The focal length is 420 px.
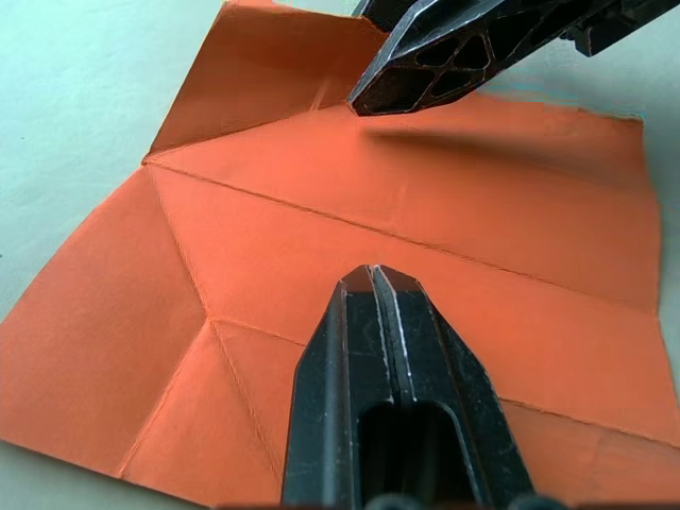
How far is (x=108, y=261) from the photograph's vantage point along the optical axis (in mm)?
95

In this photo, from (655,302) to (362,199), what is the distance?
0.080 meters

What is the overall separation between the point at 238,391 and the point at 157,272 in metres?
0.034

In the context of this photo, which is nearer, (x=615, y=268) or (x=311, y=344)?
(x=311, y=344)

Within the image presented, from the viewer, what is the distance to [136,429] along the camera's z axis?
0.257ft

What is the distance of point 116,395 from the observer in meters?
0.081

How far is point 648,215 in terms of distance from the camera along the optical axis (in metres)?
0.123

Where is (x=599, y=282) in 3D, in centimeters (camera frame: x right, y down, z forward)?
(6.6, 0.7, 10.6)

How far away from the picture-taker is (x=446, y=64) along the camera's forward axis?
0.361 ft

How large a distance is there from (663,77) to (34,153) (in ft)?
0.733

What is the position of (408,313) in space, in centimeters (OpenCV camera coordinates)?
(1.1, 1.0, 6.9)

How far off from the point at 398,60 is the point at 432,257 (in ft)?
0.175

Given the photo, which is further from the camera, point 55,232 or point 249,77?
point 249,77

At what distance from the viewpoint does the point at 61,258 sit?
0.311 feet

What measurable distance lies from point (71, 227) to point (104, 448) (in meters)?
0.053

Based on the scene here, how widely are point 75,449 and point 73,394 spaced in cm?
1.0

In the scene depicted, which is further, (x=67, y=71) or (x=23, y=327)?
(x=67, y=71)

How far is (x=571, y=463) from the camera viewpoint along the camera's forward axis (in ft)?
0.268

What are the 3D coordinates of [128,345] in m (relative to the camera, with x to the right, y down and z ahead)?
(-0.044, 0.019, 0.086)

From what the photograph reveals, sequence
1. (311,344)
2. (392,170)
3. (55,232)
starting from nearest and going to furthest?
(311,344) < (55,232) < (392,170)

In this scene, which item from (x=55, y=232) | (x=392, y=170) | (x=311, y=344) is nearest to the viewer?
(x=311, y=344)

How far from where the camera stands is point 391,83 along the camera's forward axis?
0.388 ft

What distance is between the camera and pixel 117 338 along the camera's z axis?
0.283 ft
